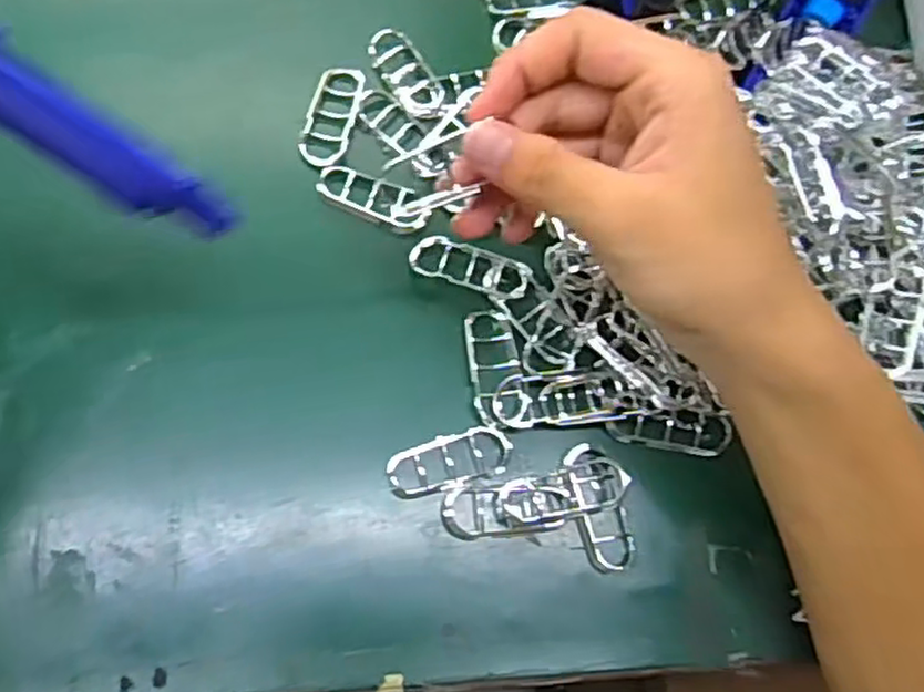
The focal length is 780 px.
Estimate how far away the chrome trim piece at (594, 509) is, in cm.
32.9
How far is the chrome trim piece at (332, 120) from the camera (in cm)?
37.2
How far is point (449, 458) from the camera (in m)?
0.33
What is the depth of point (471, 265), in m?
0.35
